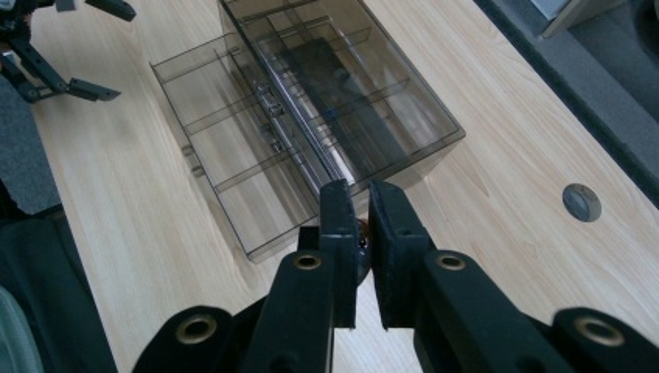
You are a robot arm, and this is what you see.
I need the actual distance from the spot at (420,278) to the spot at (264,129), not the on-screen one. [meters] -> 0.335 meters.
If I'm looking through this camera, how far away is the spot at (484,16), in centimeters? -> 50.5 centimeters.
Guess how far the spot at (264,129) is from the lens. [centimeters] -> 38.3 centimeters.
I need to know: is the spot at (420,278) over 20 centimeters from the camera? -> No.
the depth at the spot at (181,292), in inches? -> 12.5 inches.
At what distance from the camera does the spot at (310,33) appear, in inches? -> 14.6 inches.
